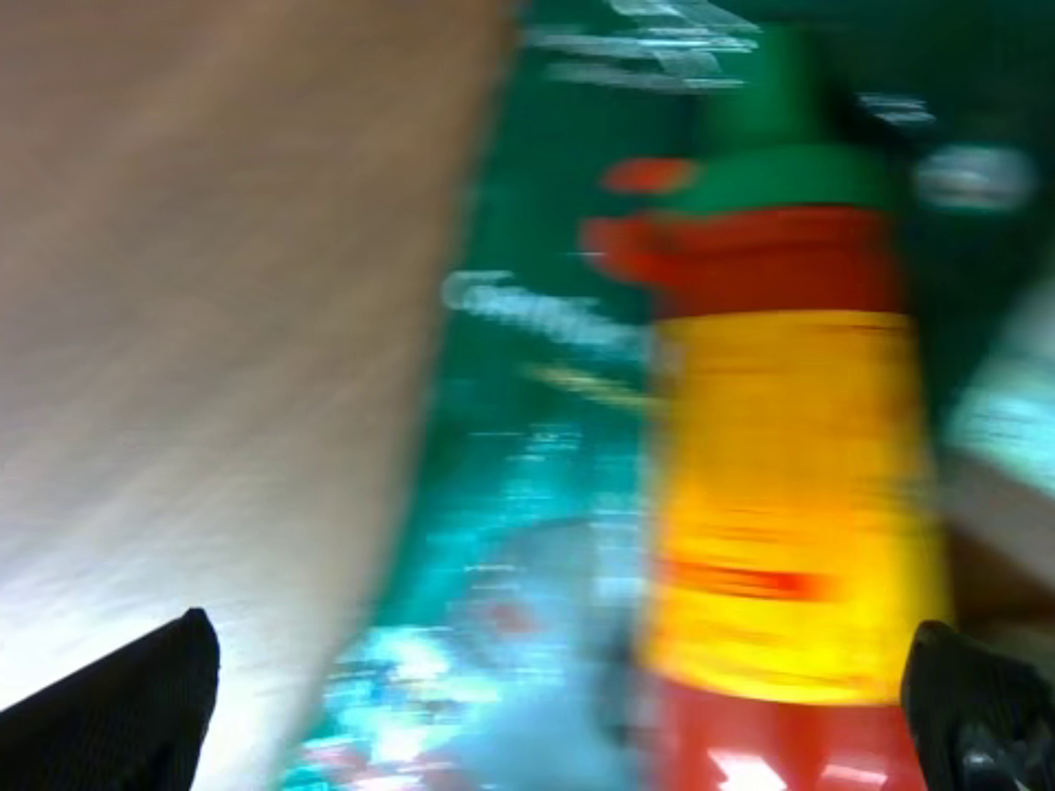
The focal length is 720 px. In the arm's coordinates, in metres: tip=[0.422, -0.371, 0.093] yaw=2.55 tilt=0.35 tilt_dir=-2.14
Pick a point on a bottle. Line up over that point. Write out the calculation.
Bottle: at (798, 567)
Spot straight below the gripper: (564, 511)
Gap right in the image ≈ 0.043 m
Gap up in the image ≈ 0.000 m
Image right, in the arm's axes = (cos(yaw), sin(yaw)) = (cos(2.55), sin(2.55)) = (-0.830, 0.558)
Image up, in the arm's axes = (-sin(yaw), cos(yaw)) = (-0.558, -0.830)
Move = gap right × image right + gap up × image up = 0.043 × (-0.830, 0.558) + 0.000 × (-0.558, -0.830) = (-0.036, 0.024) m
Goal = tip + move = (0.422, -0.371) + (-0.036, 0.024) = (0.386, -0.347) m
Distance to move = √((-0.036)² + 0.024²) = 0.043 m
Lined up before the move (within 0.02 m)? 0.043 ≥ 0.02, so no
